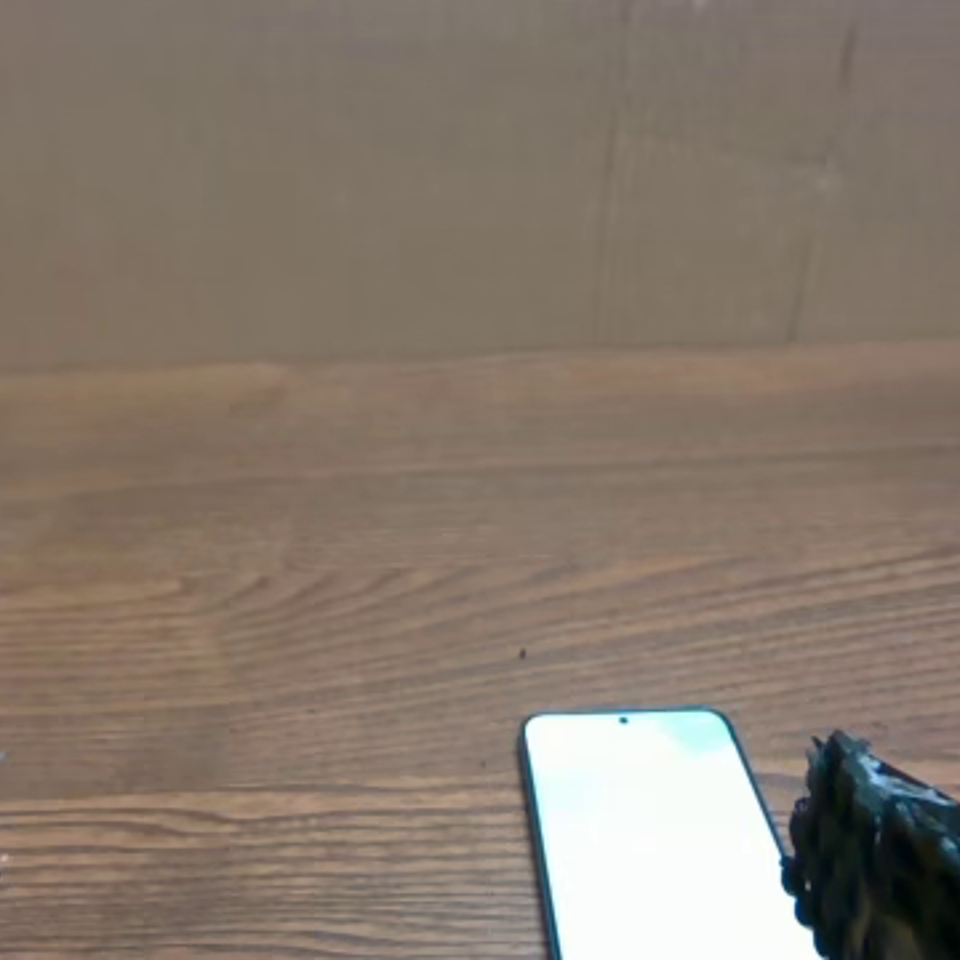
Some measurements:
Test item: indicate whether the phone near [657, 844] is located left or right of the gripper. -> Right
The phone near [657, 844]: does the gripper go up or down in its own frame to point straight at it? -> Down
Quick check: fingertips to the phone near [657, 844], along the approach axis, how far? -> Roughly 12.1 cm
